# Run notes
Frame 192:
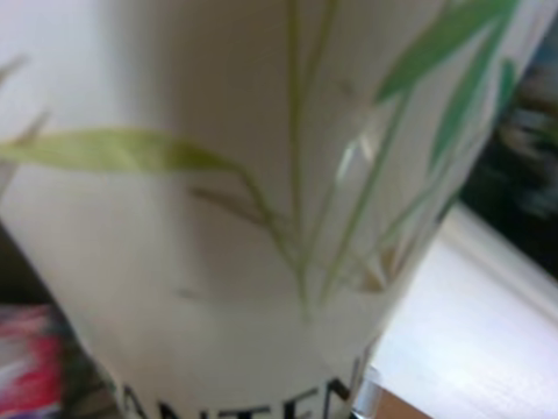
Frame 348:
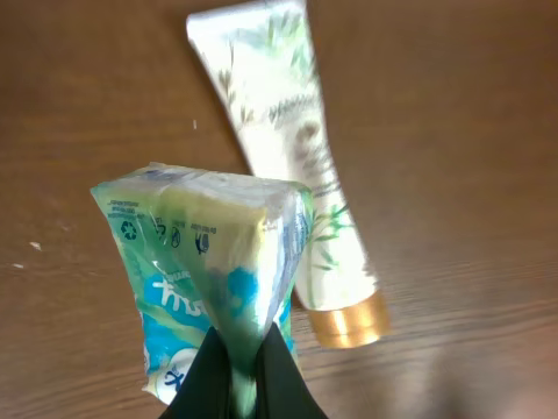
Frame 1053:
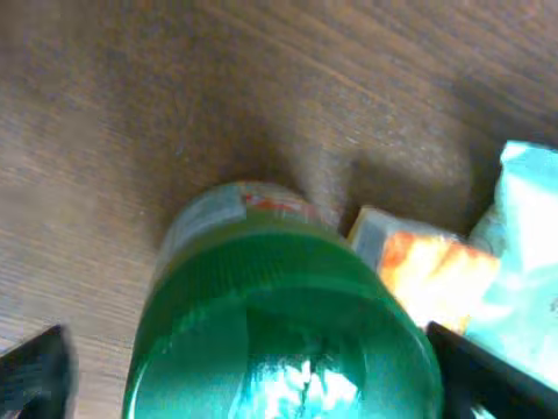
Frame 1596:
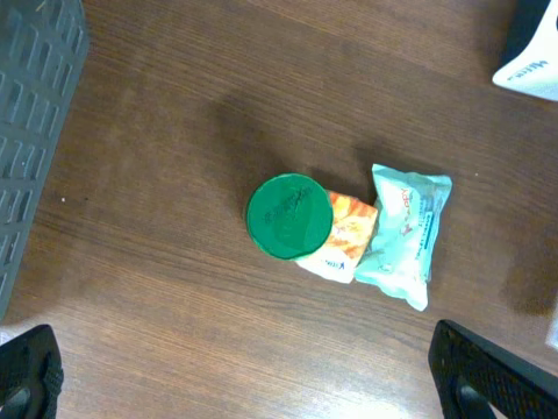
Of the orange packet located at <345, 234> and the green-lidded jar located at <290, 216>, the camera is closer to the green-lidded jar.
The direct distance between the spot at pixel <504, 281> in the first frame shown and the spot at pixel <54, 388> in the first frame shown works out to 0.60 m.
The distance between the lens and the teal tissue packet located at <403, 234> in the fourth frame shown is 0.35 m.
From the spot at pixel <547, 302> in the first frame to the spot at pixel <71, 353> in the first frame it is 0.67 m.
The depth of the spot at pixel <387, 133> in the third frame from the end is 0.28 m.
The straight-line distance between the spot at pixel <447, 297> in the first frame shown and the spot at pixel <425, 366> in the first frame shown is 0.22 m.
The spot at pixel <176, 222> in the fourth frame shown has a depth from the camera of 0.36 m.
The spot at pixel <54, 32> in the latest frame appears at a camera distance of 0.26 m.
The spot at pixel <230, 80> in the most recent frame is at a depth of 0.36 m.
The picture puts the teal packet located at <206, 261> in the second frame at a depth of 0.08 m.
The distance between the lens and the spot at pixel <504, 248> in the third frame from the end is 0.33 m.
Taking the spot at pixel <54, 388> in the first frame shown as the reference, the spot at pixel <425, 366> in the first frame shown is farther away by 0.33 m.
